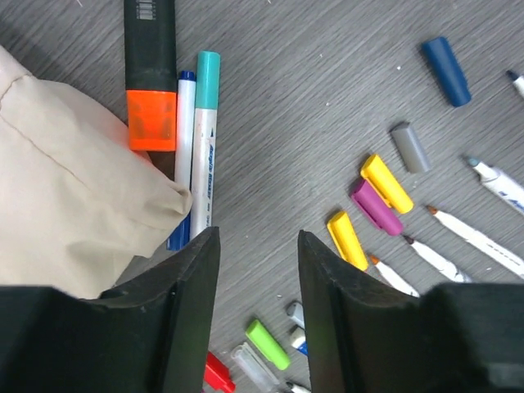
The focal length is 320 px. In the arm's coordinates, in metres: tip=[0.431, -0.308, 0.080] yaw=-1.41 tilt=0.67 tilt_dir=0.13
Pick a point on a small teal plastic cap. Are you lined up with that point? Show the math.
Small teal plastic cap: pixel (208, 71)
Going straight down, the gripper lands at: (256, 204)
Gap right in the picture ≈ -0.026 m
Gap up in the picture ≈ 0.077 m
Picture right, in the arm's axes = (cos(yaw), sin(yaw)) = (cos(-1.41), sin(-1.41)) = (0.160, -0.987)
Picture up, in the arm's axes = (-sin(yaw), cos(yaw)) = (0.987, 0.160)
Move = gap right * picture right + gap up * picture up = -0.026 * (0.160, -0.987) + 0.077 * (0.987, 0.160) = (0.072, 0.038) m
New position = tip + move = (0.431, -0.308) + (0.072, 0.038) = (0.503, -0.270) m
Distance to move = sqrt(0.072^2 + 0.038^2) = 0.081 m
Lined up (within 0.02 m)? 0.081 >= 0.02, so no
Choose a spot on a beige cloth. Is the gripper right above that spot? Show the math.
Beige cloth: pixel (86, 205)
Going straight down, the gripper lands at: (256, 204)
Gap right in the picture ≈ -0.080 m
Gap up in the picture ≈ 0.011 m
Picture right, in the arm's axes = (cos(yaw), sin(yaw)) = (cos(-1.41), sin(-1.41)) = (0.160, -0.987)
Picture up, in the arm's axes = (-sin(yaw), cos(yaw)) = (0.987, 0.160)
Move = gap right * picture right + gap up * picture up = -0.080 * (0.160, -0.987) + 0.011 * (0.987, 0.160) = (-0.002, 0.081) m
New position = tip + move = (0.431, -0.308) + (-0.002, 0.081) = (0.429, -0.227) m
Distance to move = sqrt((-0.002)^2 + 0.081^2) = 0.081 m
Lined up (within 0.02 m)? 0.081 >= 0.02, so no
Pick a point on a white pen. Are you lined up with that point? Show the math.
White pen: pixel (495, 180)
Going straight down, the gripper lands at: (256, 204)
Gap right in the picture ≈ 0.148 m
Gap up in the picture ≈ 0.019 m
Picture right, in the arm's axes = (cos(yaw), sin(yaw)) = (cos(-1.41), sin(-1.41)) = (0.160, -0.987)
Picture up, in the arm's axes = (-sin(yaw), cos(yaw)) = (0.987, 0.160)
Move = gap right * picture right + gap up * picture up = 0.148 * (0.160, -0.987) + 0.019 * (0.987, 0.160) = (0.042, -0.143) m
New position = tip + move = (0.431, -0.308) + (0.042, -0.143) = (0.473, -0.451) m
Distance to move = sqrt(0.042^2 + (-0.143)^2) = 0.149 m
Lined up (within 0.02 m)? 0.149 >= 0.02, so no
